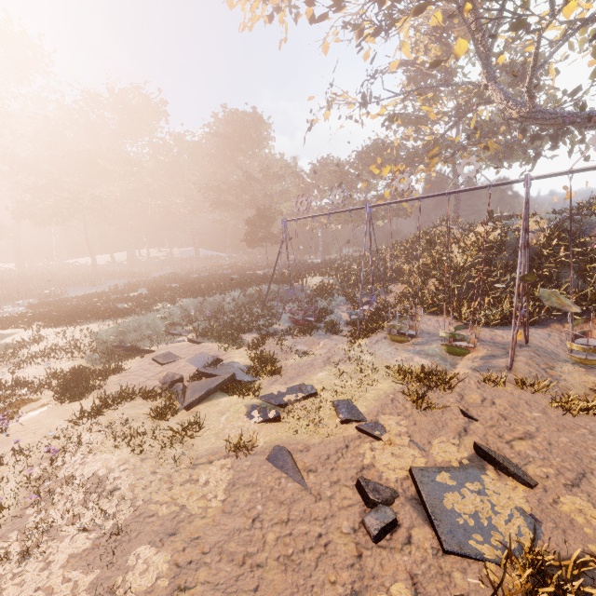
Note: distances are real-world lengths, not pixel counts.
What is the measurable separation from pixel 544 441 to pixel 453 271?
12.9 m

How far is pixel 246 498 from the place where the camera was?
5871mm

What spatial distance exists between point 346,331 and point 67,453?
40.4ft

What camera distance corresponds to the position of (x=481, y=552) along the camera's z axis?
4438mm

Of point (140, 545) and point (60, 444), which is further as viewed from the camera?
point (60, 444)

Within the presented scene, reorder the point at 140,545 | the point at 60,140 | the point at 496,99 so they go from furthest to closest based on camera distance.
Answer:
the point at 60,140 > the point at 496,99 > the point at 140,545

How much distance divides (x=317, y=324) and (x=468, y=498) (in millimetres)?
12855

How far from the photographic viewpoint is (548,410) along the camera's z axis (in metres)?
7.63

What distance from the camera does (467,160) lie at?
1079 centimetres

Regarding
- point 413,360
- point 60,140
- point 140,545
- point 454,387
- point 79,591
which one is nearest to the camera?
point 79,591

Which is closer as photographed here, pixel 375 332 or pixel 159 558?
pixel 159 558

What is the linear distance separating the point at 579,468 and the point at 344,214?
50.3 meters

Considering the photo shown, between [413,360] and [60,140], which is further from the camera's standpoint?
[60,140]

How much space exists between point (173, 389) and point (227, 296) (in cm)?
1405

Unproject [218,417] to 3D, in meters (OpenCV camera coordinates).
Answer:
(-2.34, 3.52, 8.76)

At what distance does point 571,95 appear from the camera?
20.3 metres

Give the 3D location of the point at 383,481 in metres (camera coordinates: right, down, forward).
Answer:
(1.70, 3.67, 5.94)

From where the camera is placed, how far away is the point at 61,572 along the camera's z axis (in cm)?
445

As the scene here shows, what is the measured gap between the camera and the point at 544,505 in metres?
5.14

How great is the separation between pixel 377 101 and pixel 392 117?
3.72m

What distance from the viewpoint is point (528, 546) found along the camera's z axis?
14.7 ft

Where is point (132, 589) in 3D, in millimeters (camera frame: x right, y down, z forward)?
(-2290, 4045, 4129)

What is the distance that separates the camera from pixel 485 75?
62.1 feet
